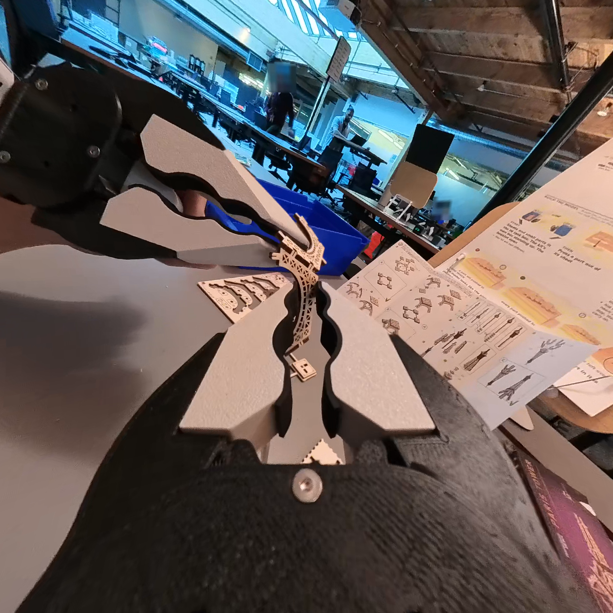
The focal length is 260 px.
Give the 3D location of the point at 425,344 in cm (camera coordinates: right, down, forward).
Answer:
(18.9, 6.0, 41.0)

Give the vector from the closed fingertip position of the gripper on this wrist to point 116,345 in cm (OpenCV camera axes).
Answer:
(-16.6, 4.9, 7.2)

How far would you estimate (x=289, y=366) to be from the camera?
0.978 ft

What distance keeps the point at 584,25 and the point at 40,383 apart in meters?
5.506

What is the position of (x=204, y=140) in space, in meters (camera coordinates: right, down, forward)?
(-0.052, -0.084, 0.131)

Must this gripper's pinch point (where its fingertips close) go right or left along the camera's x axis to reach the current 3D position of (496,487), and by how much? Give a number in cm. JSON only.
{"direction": "right", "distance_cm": 3.9}

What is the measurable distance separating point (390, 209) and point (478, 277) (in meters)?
2.100

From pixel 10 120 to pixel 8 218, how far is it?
0.259ft

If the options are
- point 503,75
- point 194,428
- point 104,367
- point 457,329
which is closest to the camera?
point 194,428

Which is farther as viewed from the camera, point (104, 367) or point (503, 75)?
point (503, 75)

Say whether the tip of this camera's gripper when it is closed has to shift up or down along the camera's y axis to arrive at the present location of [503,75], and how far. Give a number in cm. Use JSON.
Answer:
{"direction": "up", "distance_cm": 395.5}

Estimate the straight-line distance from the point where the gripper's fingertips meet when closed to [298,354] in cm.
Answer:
18.4

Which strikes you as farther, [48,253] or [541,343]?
[541,343]

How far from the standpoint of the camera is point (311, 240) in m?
0.144

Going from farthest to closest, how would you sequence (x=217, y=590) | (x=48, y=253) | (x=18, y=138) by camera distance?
(x=48, y=253) > (x=18, y=138) > (x=217, y=590)

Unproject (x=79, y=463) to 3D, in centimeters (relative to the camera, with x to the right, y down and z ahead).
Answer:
(-13.8, 9.5, 15.6)

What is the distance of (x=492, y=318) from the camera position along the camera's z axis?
380 mm

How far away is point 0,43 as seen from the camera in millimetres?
1771

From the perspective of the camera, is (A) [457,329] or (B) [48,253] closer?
(B) [48,253]

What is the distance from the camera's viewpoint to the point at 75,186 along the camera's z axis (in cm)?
12.6

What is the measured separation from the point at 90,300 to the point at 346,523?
0.301 meters

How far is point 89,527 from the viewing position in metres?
0.047

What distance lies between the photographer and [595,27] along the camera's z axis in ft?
9.570

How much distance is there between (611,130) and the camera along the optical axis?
429.8cm

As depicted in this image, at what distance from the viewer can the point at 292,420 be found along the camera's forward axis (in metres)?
0.245

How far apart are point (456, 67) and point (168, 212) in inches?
281.14

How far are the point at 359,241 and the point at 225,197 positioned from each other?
43.6 centimetres
